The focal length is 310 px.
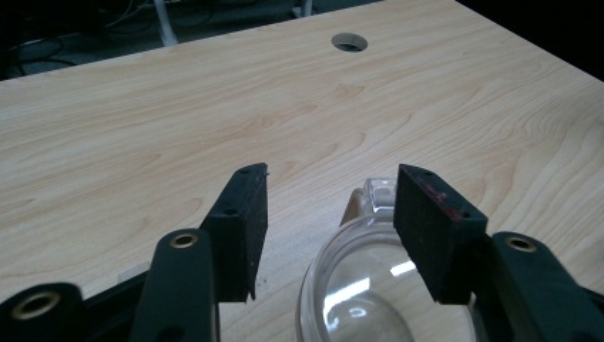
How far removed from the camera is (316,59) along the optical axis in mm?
386

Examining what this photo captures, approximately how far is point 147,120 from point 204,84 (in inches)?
2.93

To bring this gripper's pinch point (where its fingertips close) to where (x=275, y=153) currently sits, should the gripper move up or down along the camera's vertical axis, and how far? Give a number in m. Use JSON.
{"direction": "up", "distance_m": 0.024}

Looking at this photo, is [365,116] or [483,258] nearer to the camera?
[483,258]

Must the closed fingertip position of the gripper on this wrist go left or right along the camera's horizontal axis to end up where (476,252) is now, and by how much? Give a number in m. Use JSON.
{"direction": "right", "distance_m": 0.031}

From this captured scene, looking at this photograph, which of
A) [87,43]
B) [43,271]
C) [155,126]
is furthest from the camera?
[87,43]

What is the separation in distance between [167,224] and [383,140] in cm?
20.9

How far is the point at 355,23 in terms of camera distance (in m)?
0.450

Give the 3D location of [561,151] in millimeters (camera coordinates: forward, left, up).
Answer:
(312, -264, 20)

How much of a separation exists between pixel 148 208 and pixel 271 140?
0.398 feet

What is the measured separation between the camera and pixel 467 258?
7.3 cm

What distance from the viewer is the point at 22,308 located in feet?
0.171

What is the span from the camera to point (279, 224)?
0.796ft

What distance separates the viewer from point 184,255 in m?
0.063

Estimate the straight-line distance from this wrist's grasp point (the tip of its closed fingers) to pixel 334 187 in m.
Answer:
0.155

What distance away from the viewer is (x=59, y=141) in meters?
0.279

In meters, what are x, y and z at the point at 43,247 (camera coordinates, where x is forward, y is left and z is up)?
(0.219, 0.185, -0.054)

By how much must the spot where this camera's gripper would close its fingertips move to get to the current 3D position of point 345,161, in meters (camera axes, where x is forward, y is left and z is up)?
(0.172, -0.030, 0.016)

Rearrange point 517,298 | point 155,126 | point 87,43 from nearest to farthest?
1. point 517,298
2. point 155,126
3. point 87,43

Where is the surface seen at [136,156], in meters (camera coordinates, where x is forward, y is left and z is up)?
(0.275, 0.149, 0.014)

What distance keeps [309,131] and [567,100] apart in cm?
31.9

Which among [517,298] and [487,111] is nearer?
[517,298]

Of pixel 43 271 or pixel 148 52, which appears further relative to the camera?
pixel 148 52

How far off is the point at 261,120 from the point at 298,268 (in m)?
0.157

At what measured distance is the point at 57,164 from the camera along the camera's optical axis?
10.39 inches

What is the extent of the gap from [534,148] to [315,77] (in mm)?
243

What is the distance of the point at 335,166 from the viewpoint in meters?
0.283
